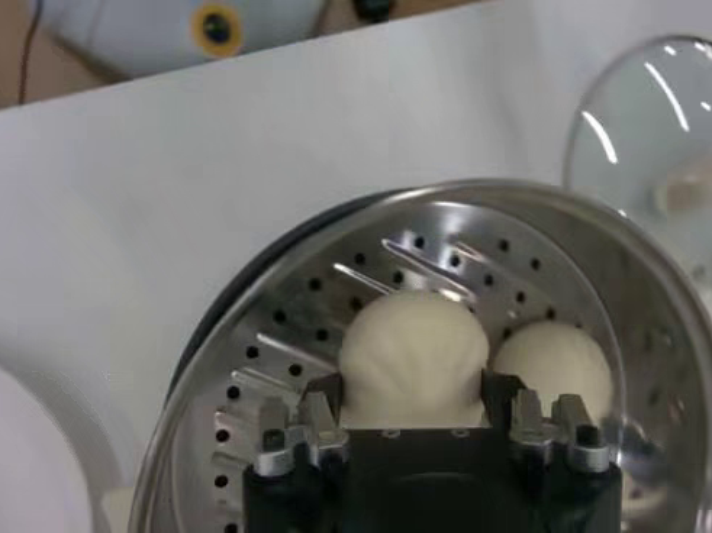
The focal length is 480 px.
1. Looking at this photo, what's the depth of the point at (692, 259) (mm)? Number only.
491
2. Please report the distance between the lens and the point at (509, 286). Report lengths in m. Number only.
0.285
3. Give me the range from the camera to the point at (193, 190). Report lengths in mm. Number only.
378
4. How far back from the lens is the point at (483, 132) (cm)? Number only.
43.0
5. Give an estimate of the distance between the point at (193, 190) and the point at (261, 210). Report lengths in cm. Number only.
5.3
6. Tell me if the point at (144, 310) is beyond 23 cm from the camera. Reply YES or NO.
YES
